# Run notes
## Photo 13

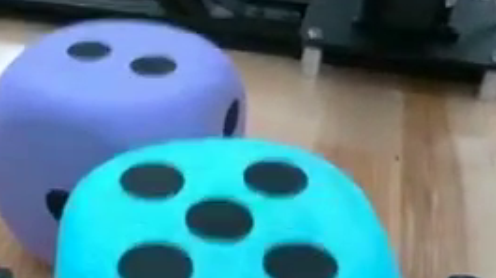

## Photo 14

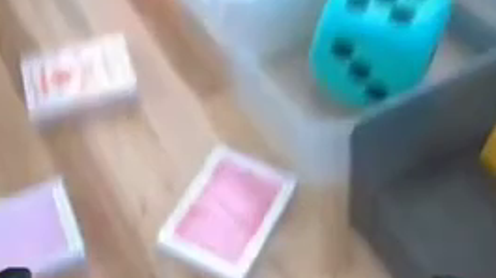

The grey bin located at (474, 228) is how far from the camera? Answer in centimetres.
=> 44.0cm
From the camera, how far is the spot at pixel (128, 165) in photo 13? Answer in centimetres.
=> 16.5cm
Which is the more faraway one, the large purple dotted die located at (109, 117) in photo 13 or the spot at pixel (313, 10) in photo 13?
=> The spot at pixel (313, 10) in photo 13
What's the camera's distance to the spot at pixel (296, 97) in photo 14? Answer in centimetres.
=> 50.9cm
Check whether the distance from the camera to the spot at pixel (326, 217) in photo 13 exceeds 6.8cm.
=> Yes
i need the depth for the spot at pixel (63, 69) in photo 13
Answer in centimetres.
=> 21.1cm
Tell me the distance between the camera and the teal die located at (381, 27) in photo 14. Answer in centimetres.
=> 43.6cm
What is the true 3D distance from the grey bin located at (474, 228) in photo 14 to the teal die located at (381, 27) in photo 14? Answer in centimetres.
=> 15.4cm
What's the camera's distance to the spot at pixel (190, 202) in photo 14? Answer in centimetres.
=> 43.0cm
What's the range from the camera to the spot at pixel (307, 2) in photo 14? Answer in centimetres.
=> 51.0cm
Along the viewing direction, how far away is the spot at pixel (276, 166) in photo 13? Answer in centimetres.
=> 16.8cm
